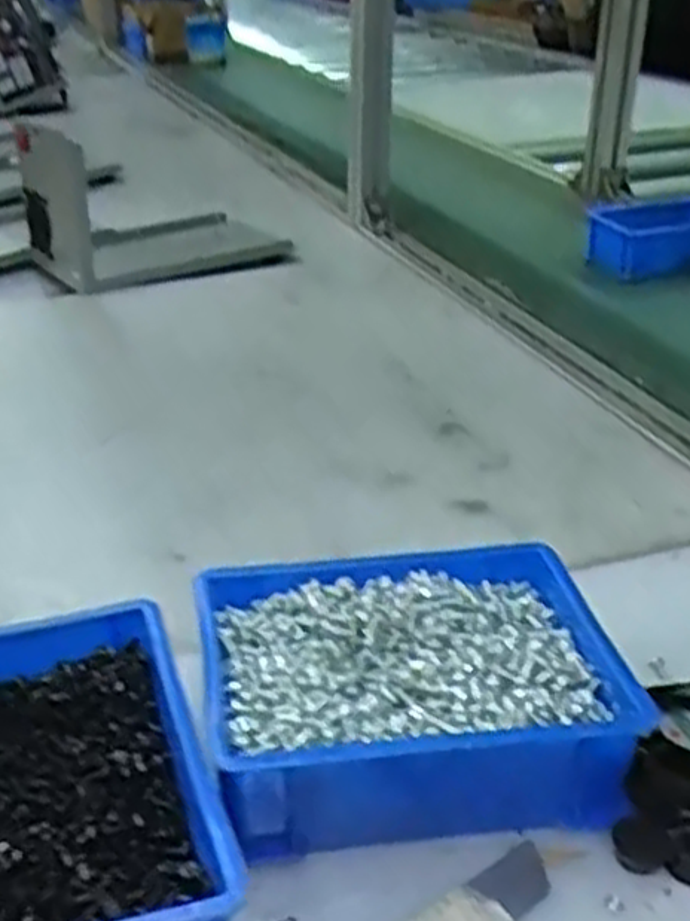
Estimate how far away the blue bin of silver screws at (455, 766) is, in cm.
52.1
